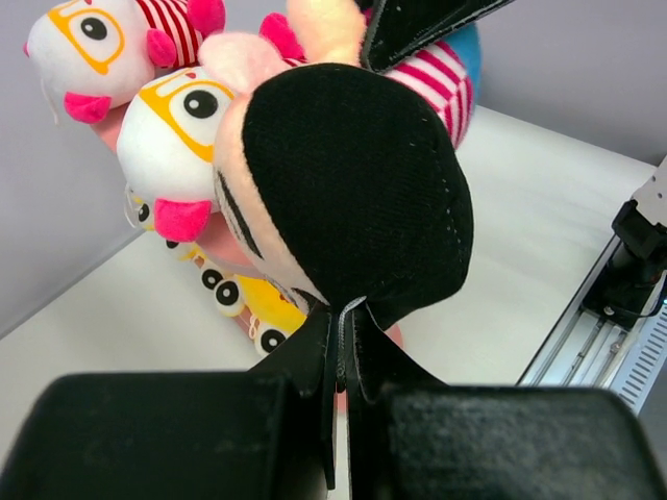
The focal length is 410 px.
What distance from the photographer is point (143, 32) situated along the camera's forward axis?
393 mm

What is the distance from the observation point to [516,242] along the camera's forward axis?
0.687 meters

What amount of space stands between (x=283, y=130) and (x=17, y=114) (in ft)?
2.279

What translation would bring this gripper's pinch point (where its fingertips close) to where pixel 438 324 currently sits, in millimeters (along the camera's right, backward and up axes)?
(150, -468, -93)

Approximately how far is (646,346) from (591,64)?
1.723 feet

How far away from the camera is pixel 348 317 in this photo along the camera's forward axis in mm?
113

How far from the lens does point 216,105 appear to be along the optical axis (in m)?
0.262

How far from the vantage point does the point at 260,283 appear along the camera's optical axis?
1.206 ft

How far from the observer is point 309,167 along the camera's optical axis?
4.50 inches

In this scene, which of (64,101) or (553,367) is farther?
(553,367)

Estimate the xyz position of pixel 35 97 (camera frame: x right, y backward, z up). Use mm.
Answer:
(-459, -610, 232)

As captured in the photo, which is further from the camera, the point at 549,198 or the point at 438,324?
the point at 549,198

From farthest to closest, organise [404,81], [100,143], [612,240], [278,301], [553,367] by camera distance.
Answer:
1. [100,143]
2. [612,240]
3. [553,367]
4. [278,301]
5. [404,81]

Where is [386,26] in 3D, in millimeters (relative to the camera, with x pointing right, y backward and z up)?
(19, -166, 92)

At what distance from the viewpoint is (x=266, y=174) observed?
0.364ft

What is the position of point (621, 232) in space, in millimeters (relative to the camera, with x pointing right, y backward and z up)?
(384, -547, 24)

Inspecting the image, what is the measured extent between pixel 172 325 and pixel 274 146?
2.107 feet

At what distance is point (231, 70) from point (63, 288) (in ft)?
2.273

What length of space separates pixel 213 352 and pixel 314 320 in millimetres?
578

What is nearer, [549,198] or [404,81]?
[404,81]

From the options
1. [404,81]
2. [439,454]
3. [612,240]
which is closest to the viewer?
[439,454]

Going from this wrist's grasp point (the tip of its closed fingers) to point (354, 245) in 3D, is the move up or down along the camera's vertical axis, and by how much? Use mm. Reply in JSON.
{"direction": "up", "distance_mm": 21}

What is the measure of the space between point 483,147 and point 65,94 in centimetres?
72.2

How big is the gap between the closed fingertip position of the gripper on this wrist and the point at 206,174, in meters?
0.152

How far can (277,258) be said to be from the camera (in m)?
0.114

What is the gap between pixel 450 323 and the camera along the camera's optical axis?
0.615m

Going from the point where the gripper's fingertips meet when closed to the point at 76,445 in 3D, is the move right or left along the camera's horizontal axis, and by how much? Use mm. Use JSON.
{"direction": "left", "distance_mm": 21}
